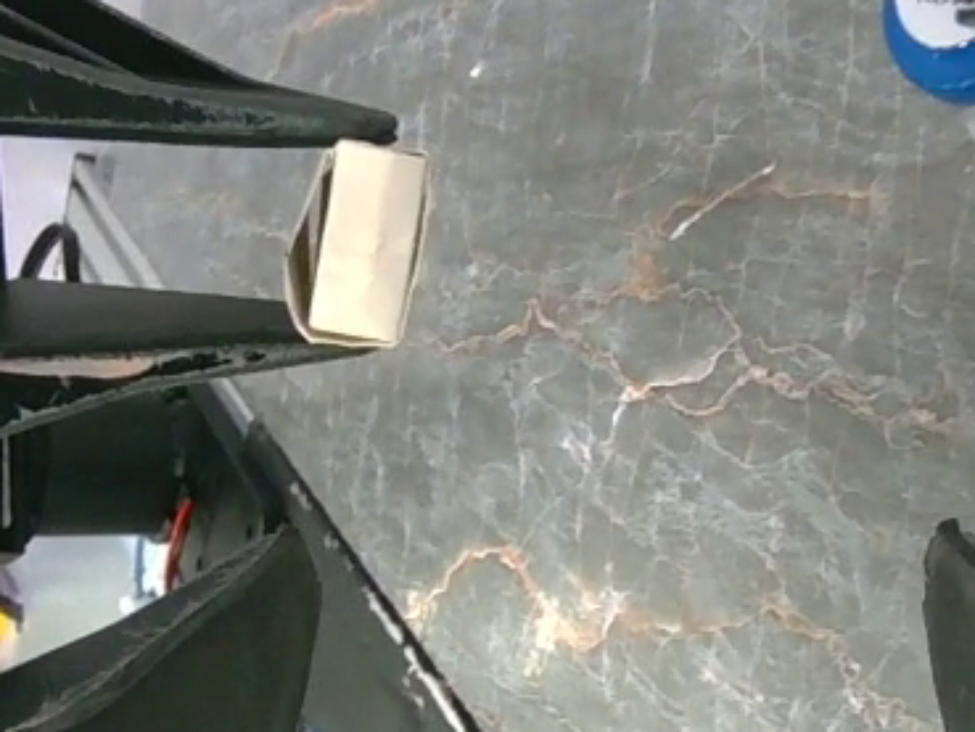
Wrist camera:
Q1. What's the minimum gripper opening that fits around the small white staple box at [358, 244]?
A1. Best guess: 0.02 m.

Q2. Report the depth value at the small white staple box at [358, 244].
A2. Maybe 0.17 m.

